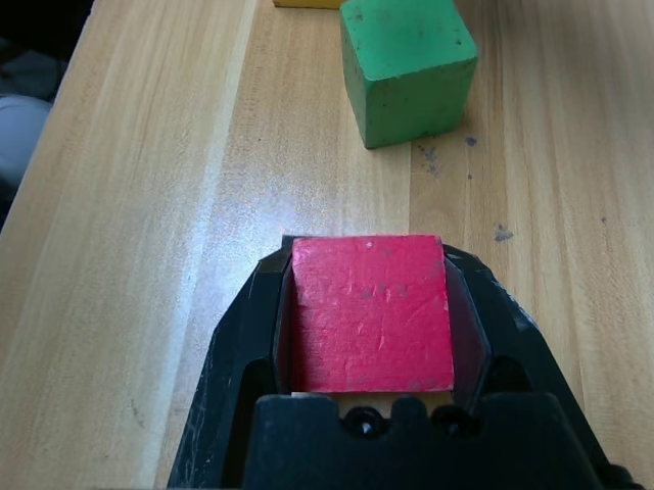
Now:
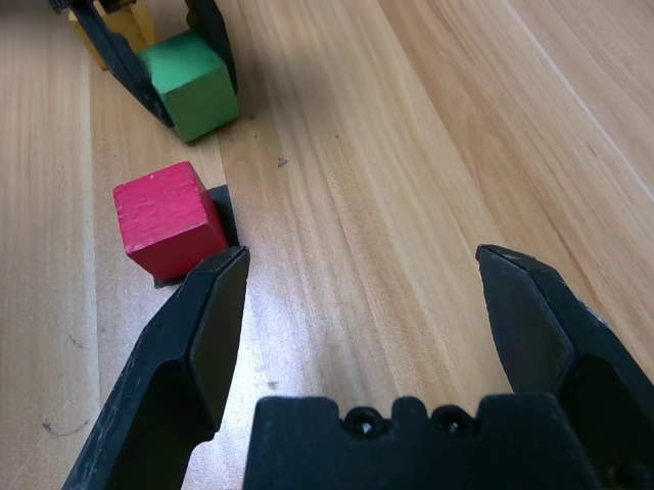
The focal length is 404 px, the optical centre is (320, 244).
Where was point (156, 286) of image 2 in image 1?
hidden
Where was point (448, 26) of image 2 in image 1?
out of view
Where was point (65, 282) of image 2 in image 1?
[146, 312]
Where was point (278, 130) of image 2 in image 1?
[508, 176]
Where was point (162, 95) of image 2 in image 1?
[366, 82]
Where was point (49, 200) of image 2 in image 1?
[158, 178]
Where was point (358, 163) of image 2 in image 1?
[631, 280]
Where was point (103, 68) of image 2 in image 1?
[276, 4]
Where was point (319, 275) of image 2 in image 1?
hidden
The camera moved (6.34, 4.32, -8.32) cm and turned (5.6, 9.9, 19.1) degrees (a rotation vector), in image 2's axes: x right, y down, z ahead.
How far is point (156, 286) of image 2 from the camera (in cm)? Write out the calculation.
In image 1: hidden, so can't triangulate
Depth by eye: about 21.5 cm
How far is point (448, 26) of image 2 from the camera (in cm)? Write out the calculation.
In image 1: out of view, so can't triangulate
Depth by eye: about 28.8 cm
